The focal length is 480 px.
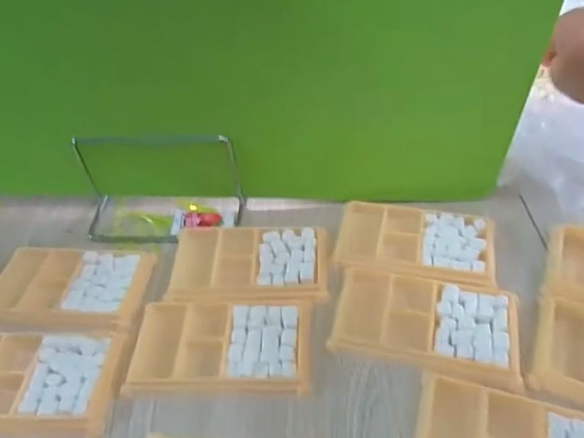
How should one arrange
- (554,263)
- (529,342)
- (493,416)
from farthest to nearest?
(554,263) > (529,342) > (493,416)

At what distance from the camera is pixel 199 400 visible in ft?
1.11

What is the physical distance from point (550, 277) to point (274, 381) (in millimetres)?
238

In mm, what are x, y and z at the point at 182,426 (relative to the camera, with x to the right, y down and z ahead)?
(-76, 145, 332)

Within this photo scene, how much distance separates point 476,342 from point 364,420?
0.10 metres

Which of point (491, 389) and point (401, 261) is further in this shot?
point (401, 261)

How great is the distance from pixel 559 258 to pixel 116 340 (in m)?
0.37

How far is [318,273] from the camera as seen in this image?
1.330 ft

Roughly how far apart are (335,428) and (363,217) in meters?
0.19

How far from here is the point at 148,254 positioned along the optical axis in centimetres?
43.7

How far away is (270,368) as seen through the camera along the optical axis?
13.66 inches

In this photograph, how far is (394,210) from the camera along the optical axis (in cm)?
44.6

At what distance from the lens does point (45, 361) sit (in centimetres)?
36.6

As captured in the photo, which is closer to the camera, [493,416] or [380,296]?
[493,416]

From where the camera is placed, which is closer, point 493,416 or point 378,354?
point 493,416

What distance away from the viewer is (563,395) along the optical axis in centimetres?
32.0

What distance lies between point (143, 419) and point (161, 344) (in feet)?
0.18

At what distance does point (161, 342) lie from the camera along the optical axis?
0.37 m

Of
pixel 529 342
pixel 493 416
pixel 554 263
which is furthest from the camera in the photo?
pixel 554 263

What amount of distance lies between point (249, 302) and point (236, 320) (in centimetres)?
2.0

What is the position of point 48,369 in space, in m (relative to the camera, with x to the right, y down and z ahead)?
(-0.185, 0.115, 0.362)

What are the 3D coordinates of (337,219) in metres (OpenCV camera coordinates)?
(0.044, 0.000, 0.454)

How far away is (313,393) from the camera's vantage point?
338mm
